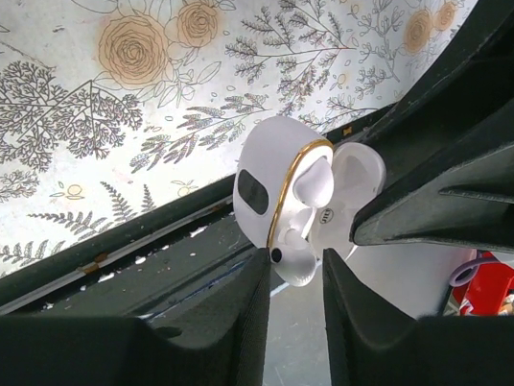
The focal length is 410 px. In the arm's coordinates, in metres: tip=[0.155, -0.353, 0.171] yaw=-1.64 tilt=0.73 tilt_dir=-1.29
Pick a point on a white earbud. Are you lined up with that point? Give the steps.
White earbud: at (294, 266)
Going straight down, the gripper lands at: (297, 251)
Error right in the picture ≈ -0.004 m
Error up in the picture ≈ -0.004 m
Picture right, in the arm's axes = (cos(yaw), sin(yaw)) = (cos(-1.64), sin(-1.64)) = (-0.069, -0.998)
Picture up, in the arm's axes = (-sin(yaw), cos(yaw)) = (0.998, -0.069)
Move = error right × picture right + error up × picture up = -0.004 × (-0.069, -0.998) + (-0.004) × (0.998, -0.069) = (-0.004, 0.004) m
New position = tip + move = (0.155, -0.353) + (-0.004, 0.004) = (0.151, -0.349) m
Distance to move = √((-0.004)² + 0.004²) = 0.006 m
Lined up (within 0.02 m)? 0.006 < 0.02, so yes
